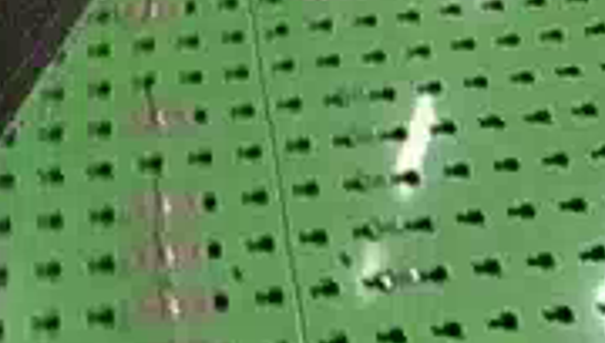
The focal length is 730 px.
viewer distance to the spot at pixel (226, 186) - 71.1 centimetres
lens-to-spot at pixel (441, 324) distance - 65.8 centimetres
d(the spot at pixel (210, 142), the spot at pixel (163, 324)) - 18.7 centimetres
